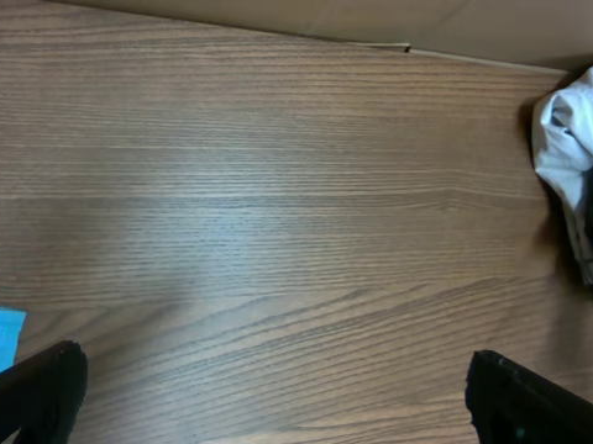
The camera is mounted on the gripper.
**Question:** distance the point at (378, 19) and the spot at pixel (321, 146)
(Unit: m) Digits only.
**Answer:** 0.138

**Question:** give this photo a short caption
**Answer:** mostly bare wood-grain surface

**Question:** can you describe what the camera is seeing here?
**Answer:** the view looks down on a brown wood-grain surface that's mostly empty, with dark gripper tips in the two bottom corners. a bit of something bright blue shows at the left edge, and a crumpled whitish cloth-like thing sits at the right edge. a plain tan-brown panel runs along the top.

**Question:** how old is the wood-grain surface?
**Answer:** there's no way to tell its age from this photo.

